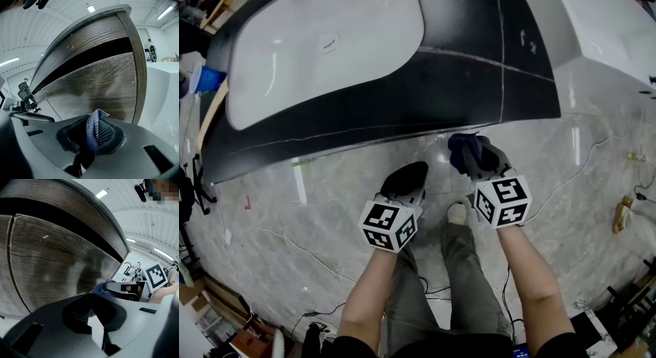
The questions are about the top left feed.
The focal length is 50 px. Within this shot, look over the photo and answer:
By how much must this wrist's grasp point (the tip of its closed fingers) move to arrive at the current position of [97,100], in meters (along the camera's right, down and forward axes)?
(0.021, -0.028, 0.010)

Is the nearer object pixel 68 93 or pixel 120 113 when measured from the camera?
pixel 120 113

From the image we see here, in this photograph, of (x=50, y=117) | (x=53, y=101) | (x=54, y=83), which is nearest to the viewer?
(x=50, y=117)

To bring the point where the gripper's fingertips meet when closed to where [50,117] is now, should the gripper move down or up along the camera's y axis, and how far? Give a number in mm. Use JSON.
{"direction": "down", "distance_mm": 27}

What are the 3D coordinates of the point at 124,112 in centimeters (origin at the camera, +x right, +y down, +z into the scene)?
(8.2, 5.7, 10.6)

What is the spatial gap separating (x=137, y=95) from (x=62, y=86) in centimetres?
17.8

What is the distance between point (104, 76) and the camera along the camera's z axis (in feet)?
0.288

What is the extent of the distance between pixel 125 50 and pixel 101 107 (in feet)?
0.401

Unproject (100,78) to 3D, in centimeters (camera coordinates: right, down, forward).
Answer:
(2.0, -2.0, 9.2)

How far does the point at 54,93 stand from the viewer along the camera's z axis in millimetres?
178

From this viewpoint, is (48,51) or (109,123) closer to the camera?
(109,123)

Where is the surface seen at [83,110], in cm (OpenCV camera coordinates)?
(-1.6, 6.4, 15.3)

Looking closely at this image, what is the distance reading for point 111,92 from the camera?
9.7 cm

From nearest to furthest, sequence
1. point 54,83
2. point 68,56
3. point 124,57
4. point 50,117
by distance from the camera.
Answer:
1. point 124,57
2. point 68,56
3. point 50,117
4. point 54,83

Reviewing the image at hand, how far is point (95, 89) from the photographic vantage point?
107mm

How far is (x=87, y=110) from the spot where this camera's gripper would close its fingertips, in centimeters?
4.0

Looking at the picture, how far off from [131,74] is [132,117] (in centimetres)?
11.2

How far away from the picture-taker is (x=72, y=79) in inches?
4.60

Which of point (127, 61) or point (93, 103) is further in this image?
point (93, 103)

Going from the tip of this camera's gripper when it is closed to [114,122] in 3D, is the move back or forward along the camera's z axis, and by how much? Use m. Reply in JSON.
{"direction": "back", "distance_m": 0.039}

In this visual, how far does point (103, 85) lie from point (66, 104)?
143 mm

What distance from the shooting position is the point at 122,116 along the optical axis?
0.370 feet

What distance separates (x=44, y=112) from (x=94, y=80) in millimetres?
608

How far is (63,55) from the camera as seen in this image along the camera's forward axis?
0.096 m

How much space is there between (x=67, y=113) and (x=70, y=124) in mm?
166

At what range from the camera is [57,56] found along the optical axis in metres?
0.101

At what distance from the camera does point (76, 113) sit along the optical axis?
179 millimetres
